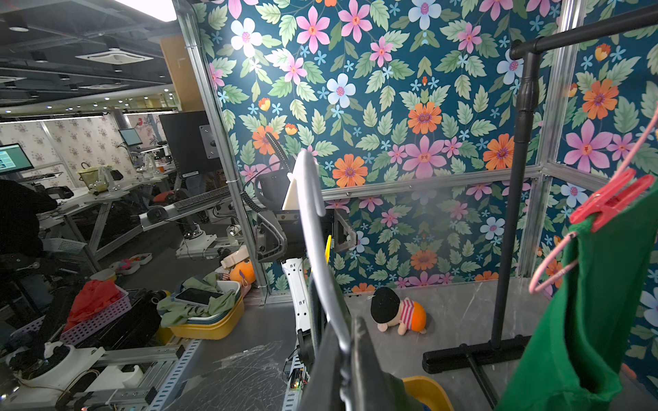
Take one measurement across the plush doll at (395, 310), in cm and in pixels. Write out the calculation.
Actual size: about 16.8 cm
Edges: (371, 306), (426, 317)
Apparent size = sqrt((426 - 371)^2 + (317 - 306)^2) = 56 px
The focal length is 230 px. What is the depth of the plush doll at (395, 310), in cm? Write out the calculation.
Distance = focal length * actual size / apparent size = 230 * 16.8 / 56 = 69.0 cm
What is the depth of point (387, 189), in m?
0.783
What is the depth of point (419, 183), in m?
0.770
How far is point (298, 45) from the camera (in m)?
0.664
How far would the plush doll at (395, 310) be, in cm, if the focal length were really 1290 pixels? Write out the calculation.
Distance = focal length * actual size / apparent size = 1290 * 16.8 / 56 = 387.0 cm
